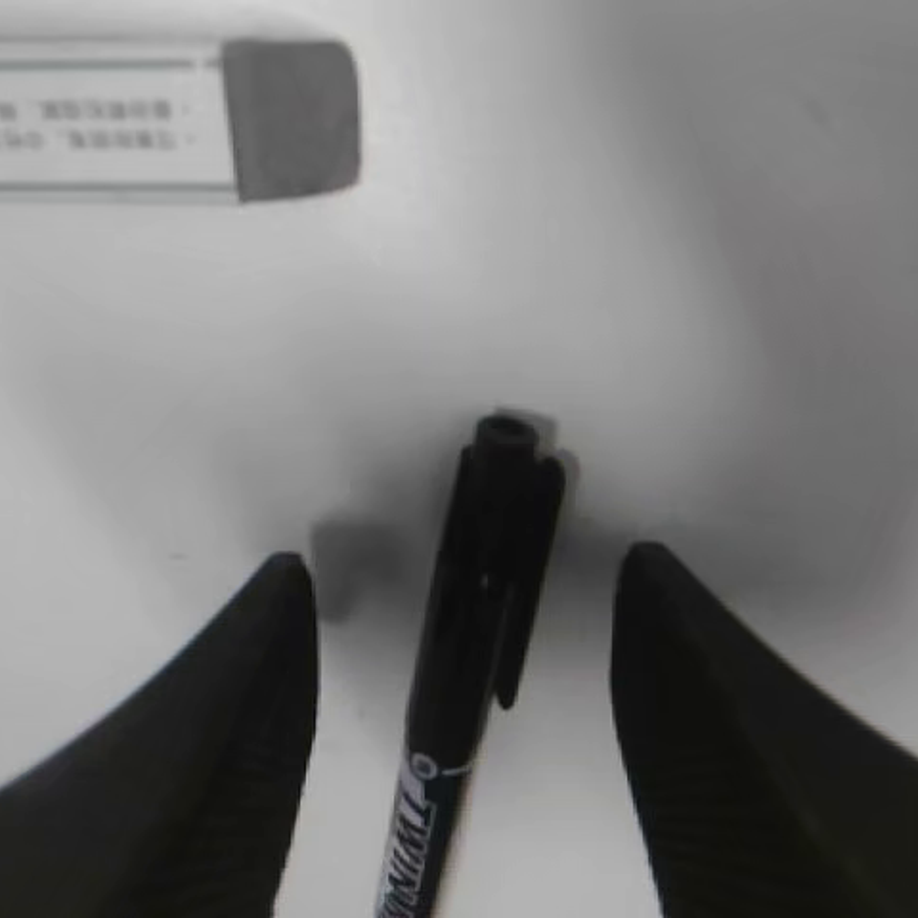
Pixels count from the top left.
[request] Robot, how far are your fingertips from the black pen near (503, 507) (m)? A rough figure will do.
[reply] Around 0.02 m to the black pen near (503, 507).
